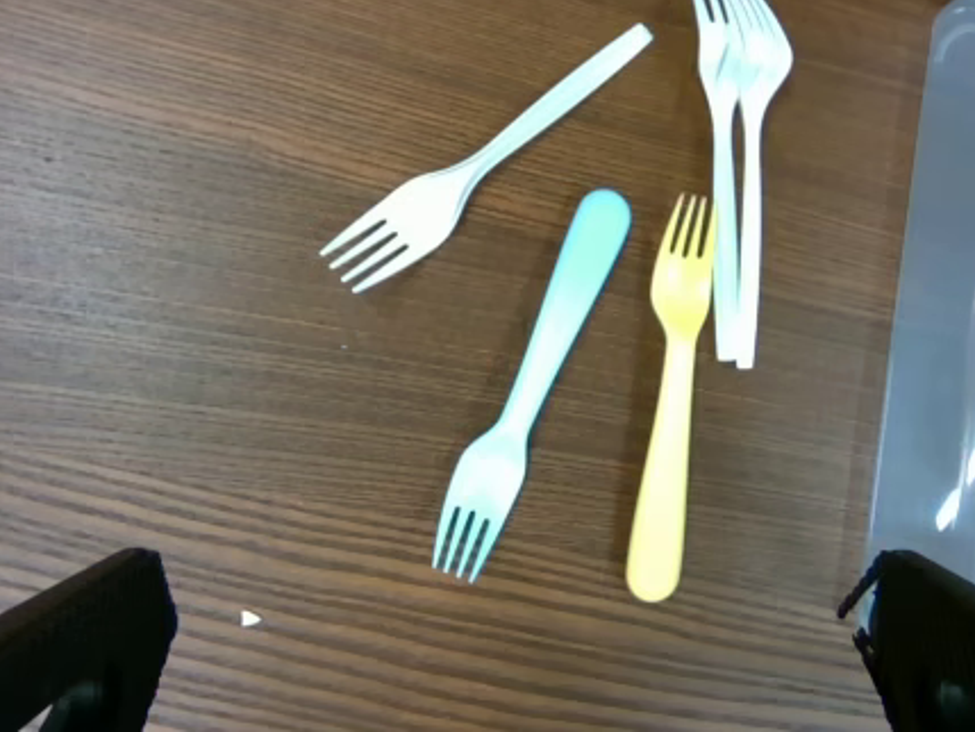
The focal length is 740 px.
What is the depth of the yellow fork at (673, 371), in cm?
29.6
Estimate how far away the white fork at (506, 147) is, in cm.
30.7
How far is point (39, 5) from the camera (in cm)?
26.4
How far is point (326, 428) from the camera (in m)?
0.27
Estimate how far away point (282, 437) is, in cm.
26.8
